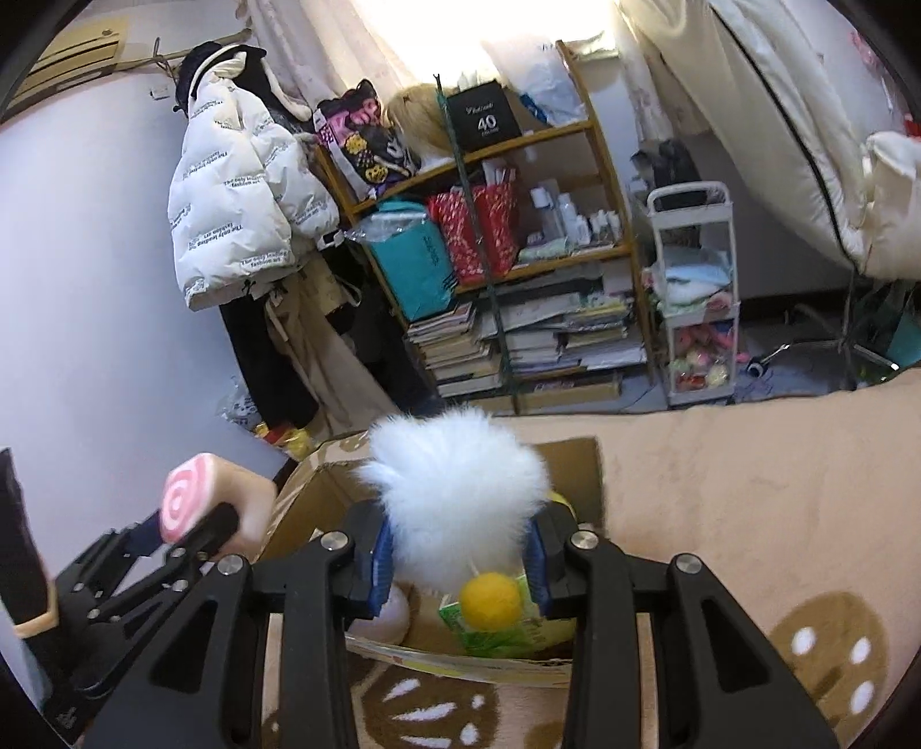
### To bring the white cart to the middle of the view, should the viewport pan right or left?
right

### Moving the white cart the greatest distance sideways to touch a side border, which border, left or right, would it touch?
left

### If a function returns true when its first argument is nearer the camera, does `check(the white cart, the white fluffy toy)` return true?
no

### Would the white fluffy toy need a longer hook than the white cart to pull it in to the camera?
no

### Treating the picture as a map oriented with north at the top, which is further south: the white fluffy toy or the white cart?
the white fluffy toy

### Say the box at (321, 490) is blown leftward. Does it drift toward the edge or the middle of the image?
the edge

